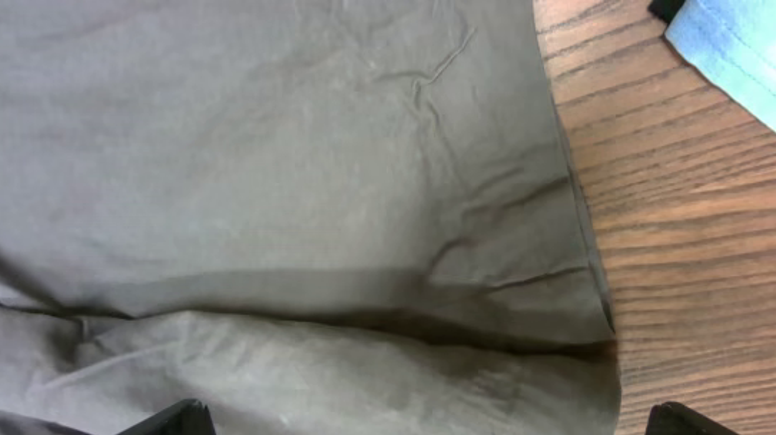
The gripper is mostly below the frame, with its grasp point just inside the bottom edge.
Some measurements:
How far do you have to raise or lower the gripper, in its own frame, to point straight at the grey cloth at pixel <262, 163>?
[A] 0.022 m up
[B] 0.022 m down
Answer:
[A]
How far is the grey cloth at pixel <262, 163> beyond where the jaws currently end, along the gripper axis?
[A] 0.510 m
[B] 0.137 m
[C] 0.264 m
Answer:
[B]
